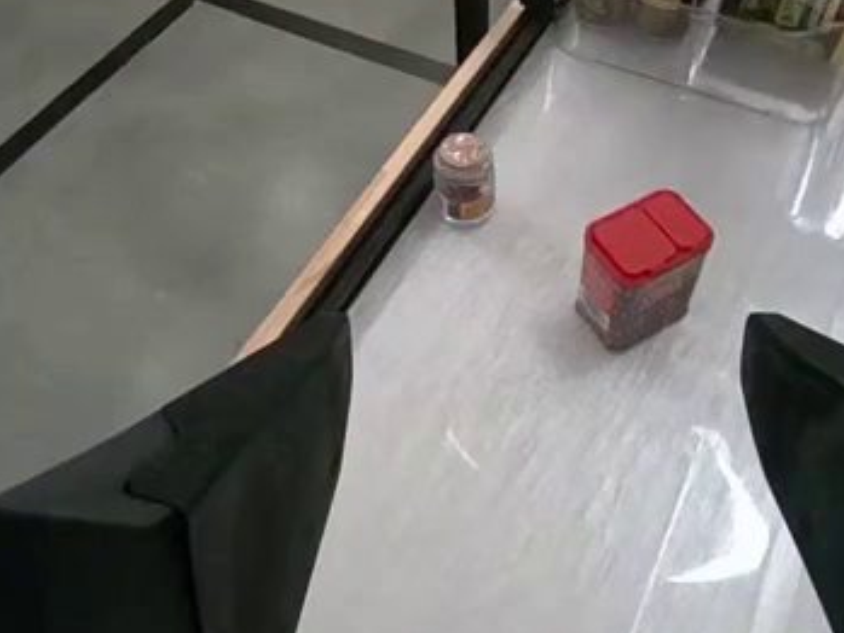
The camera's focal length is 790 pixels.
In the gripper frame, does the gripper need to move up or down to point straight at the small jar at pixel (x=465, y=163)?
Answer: down
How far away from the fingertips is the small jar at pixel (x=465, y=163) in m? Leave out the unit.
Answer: 0.407
